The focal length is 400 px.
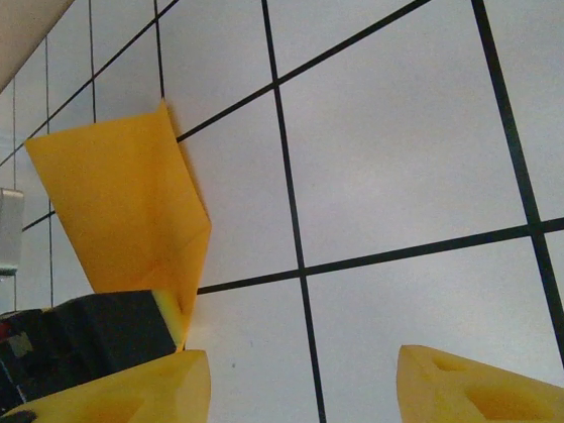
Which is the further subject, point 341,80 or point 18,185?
point 18,185

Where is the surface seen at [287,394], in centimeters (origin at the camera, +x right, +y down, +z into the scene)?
(0.3, 8.9, 19.1)

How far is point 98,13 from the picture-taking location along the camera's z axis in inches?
14.20

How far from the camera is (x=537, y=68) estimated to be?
0.134 meters

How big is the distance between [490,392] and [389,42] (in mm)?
147

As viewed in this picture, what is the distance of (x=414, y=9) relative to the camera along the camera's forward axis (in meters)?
0.166

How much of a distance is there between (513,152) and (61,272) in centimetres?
37.7

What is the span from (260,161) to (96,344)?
11.9 cm

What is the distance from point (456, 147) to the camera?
0.491 feet

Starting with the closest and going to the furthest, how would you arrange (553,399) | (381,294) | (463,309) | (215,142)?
(553,399) < (463,309) < (381,294) < (215,142)

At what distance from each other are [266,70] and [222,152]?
0.053m

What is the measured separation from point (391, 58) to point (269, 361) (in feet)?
0.506

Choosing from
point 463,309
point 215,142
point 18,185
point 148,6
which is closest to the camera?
point 463,309

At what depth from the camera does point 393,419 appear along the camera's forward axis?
15.6 centimetres

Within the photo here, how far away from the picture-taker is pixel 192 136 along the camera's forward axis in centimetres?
25.6

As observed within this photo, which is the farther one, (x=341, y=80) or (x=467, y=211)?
(x=341, y=80)

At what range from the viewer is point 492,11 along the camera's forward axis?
0.476 feet

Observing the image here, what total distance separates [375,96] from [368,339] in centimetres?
10.5

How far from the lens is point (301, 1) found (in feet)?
0.677

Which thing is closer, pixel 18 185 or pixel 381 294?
pixel 381 294

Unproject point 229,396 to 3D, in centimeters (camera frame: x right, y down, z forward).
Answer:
(-2.9, 10.1, 21.6)

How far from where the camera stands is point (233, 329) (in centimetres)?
21.8

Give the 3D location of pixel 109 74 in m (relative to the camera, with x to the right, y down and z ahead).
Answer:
(-0.144, -0.115, 0.338)
